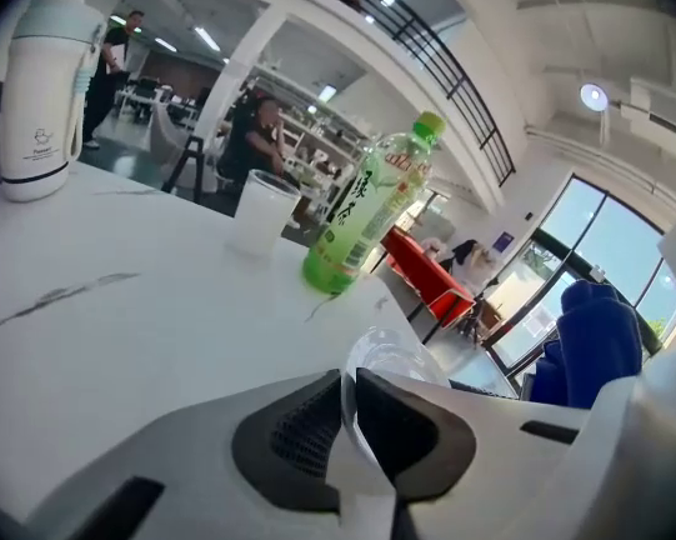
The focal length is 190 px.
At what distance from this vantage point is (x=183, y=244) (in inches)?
6.17

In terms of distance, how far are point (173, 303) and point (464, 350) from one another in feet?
11.665

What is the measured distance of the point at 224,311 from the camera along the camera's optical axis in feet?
0.440

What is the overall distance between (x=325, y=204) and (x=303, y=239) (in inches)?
38.26

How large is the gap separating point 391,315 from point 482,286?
4.314 metres

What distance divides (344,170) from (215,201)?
73.81 inches

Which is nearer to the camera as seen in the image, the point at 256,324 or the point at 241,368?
the point at 241,368

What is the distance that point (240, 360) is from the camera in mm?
113

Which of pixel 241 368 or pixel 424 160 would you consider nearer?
pixel 241 368

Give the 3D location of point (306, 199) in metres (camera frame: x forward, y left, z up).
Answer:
(2.946, 0.504, 1.141)

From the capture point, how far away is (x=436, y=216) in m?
4.632

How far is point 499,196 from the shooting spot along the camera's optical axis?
130.40 inches

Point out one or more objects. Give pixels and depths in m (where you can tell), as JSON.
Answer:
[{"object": "white lidded mug", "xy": [50, 89]}, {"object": "green bottle", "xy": [367, 209], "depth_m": 0.174}, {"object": "clear cup", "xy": [263, 211]}]

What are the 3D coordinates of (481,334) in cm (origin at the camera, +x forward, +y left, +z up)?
(306.3, -283.1, -125.7)

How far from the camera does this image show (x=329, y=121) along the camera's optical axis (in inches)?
84.96

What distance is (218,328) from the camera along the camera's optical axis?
0.398ft

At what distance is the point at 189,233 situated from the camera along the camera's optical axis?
0.172 metres

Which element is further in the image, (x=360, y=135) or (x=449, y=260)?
(x=449, y=260)
